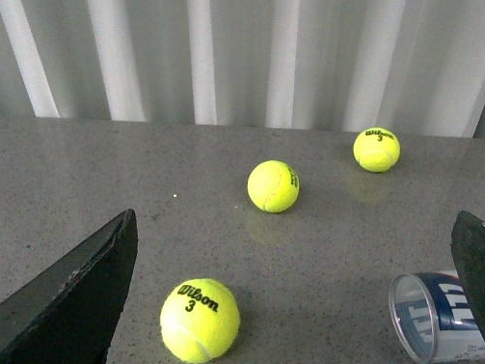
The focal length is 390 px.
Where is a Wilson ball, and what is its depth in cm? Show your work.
Location: (200, 321)
Edge pixels: (159, 321), (240, 321)
Size in pixels = 240 − 159 = 81 px
Real size ≈ 6.9 cm
Depth = focal length × real size / size in pixels = 390 × 6.9 / 81 = 33.2 cm
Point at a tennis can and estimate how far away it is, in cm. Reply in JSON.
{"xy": [434, 317], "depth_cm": 29.9}
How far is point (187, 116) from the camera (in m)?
0.732
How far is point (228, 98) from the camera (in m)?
0.690
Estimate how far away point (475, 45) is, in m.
0.626
